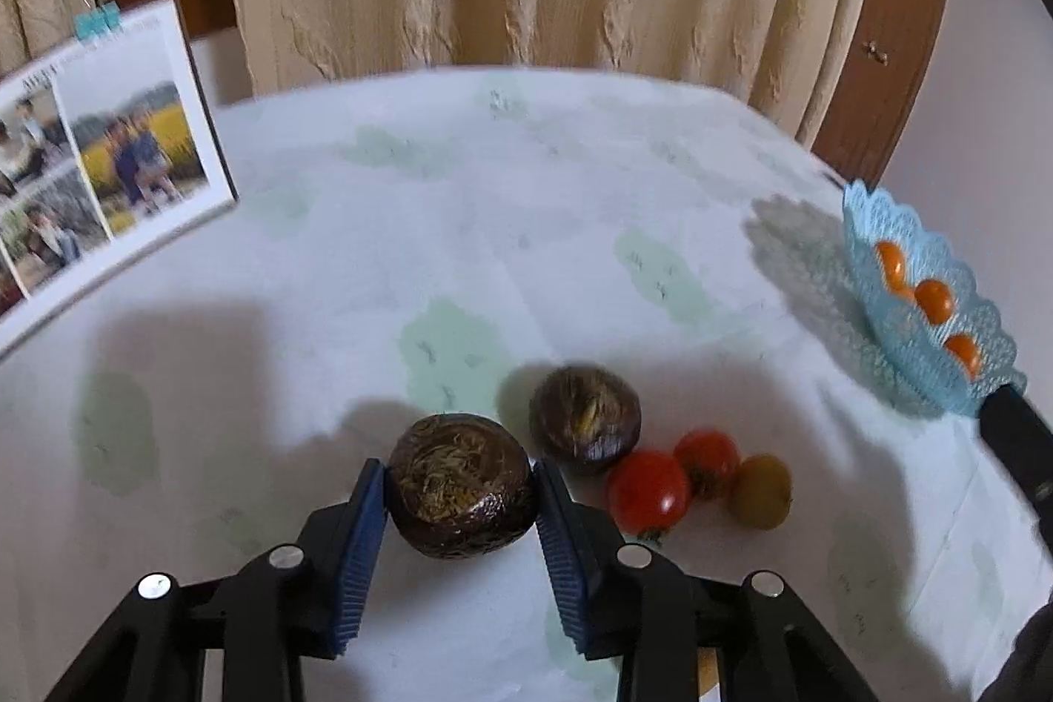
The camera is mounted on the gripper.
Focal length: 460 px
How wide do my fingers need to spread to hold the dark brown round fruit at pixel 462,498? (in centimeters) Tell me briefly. The dark brown round fruit at pixel 462,498 is roughly 3.6 centimeters across.
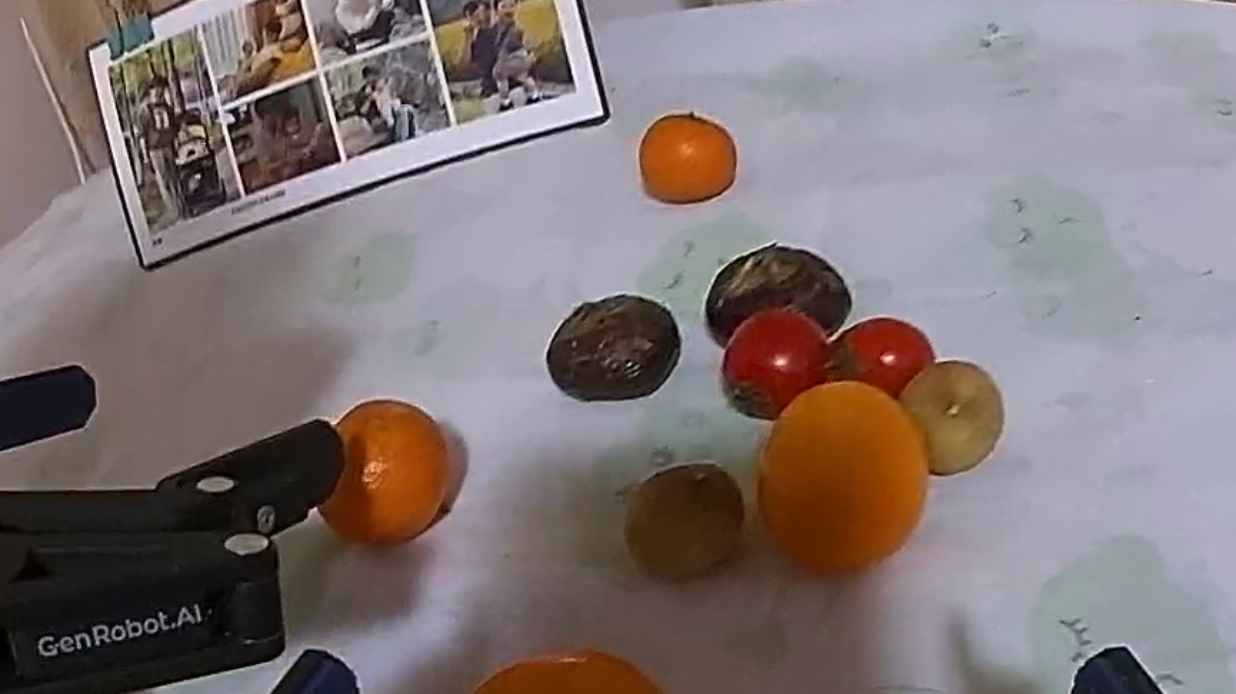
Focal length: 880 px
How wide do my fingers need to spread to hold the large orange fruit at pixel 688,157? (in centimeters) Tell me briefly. The large orange fruit at pixel 688,157 is roughly 3.9 centimeters across.
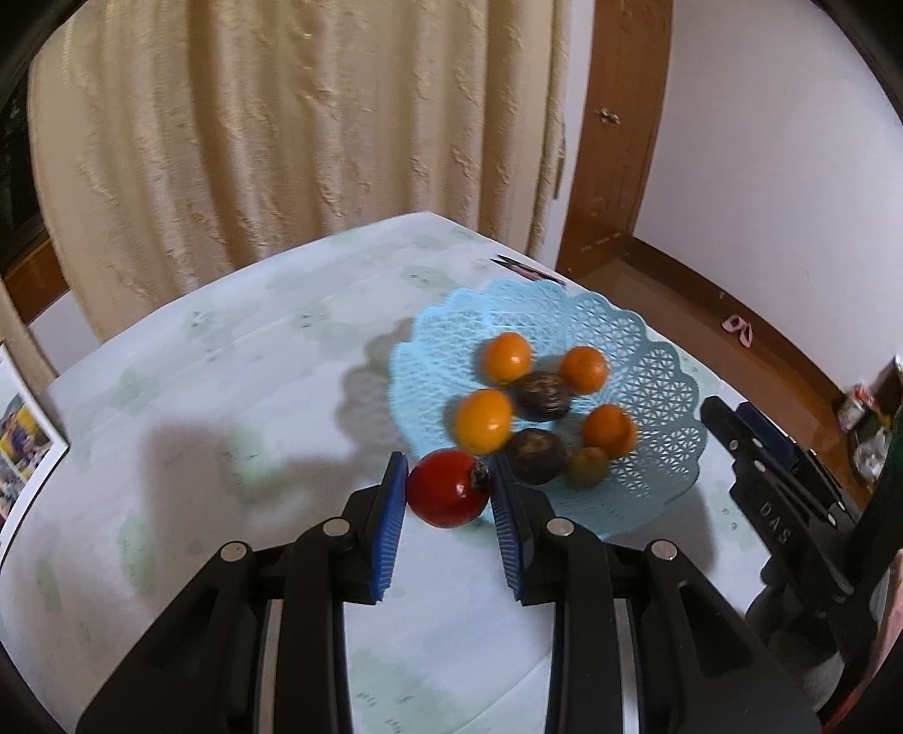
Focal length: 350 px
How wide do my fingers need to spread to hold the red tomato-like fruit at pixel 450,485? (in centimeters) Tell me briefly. The red tomato-like fruit at pixel 450,485 is roughly 2.8 centimeters across.
